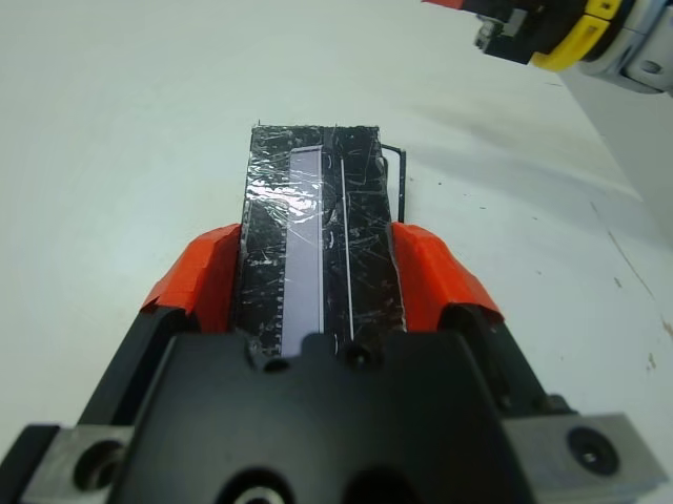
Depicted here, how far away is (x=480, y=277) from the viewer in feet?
0.53

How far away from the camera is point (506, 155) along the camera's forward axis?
243 mm

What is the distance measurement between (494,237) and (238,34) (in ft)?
1.05

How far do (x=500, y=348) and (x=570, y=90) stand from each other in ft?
1.41

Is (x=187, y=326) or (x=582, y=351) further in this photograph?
(x=582, y=351)

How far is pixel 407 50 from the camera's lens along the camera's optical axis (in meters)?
0.36

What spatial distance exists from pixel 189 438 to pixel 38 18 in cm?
44.0

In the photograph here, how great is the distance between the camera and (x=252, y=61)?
28.8 centimetres

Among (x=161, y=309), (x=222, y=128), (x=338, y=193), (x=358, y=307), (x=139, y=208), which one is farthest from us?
(x=222, y=128)

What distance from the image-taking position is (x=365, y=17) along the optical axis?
42.0cm

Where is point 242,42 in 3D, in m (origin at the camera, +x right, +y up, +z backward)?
(-0.073, 0.219, -0.311)

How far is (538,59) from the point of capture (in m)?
0.19

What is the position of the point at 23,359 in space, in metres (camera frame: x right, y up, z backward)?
(-0.104, -0.034, -0.111)

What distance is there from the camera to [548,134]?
0.28 metres

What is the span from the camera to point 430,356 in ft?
0.18

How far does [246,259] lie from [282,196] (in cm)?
3.1

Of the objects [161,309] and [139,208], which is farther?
[139,208]

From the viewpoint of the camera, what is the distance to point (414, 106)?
0.898 ft

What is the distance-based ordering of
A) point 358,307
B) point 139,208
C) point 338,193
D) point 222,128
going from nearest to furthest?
point 358,307, point 338,193, point 139,208, point 222,128

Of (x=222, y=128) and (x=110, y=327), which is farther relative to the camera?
(x=222, y=128)

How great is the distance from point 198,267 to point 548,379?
5.75 inches

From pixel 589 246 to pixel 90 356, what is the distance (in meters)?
0.26

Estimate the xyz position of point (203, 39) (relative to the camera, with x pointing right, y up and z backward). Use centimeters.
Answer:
(-10.9, 21.7, -30.3)
